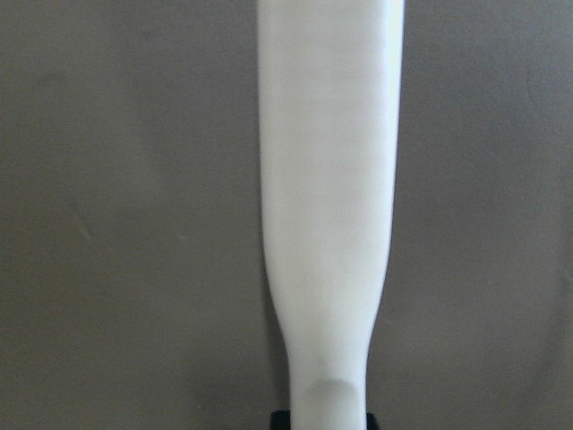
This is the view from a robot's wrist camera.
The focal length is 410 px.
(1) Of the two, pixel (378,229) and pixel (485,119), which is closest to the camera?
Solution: pixel (378,229)
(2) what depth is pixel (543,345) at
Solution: 21.4 centimetres
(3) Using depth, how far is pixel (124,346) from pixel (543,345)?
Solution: 21.6 centimetres
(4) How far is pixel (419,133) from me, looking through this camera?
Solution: 19.3 centimetres
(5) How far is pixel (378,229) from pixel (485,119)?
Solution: 10.1 centimetres
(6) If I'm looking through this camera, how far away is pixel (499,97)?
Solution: 19.0 centimetres
